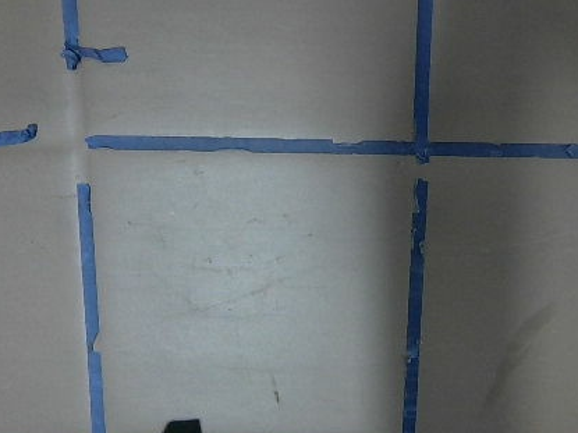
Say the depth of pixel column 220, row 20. around 43.5 cm
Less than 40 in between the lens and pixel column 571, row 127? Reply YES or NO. YES
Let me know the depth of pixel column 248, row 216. around 46.7 cm
